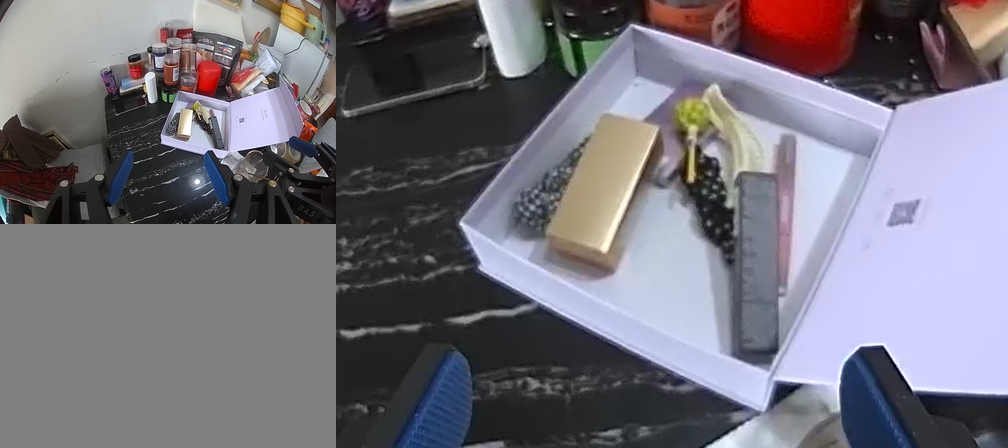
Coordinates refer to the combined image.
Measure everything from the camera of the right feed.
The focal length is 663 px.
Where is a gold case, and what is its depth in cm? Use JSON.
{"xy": [600, 193], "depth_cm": 43.4}
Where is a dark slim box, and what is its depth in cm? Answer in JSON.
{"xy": [756, 266], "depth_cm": 40.1}
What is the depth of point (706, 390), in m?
0.393
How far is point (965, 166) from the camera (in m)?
0.347
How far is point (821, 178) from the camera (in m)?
0.481
